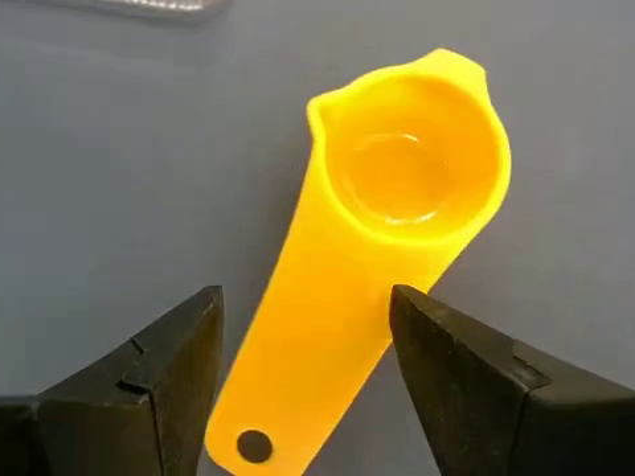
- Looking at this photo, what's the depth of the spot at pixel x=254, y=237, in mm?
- 143 mm.
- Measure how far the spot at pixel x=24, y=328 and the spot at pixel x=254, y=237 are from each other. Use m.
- I get 0.083 m.
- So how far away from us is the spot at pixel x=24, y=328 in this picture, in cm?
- I'd estimate 13.5 cm.
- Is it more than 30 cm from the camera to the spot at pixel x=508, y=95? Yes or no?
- No.
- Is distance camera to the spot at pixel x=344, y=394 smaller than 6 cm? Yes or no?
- No.
